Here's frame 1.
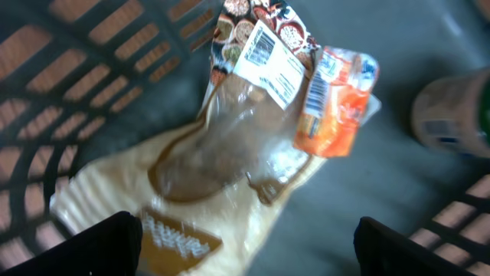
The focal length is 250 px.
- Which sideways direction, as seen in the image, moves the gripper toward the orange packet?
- right
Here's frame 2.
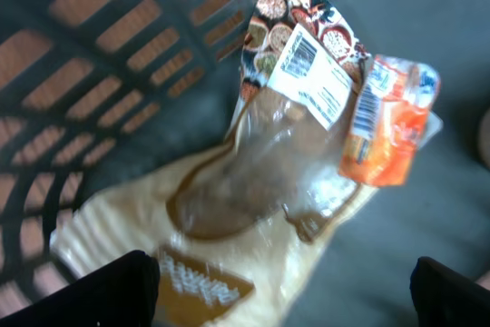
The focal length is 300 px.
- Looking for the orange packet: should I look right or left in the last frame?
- right
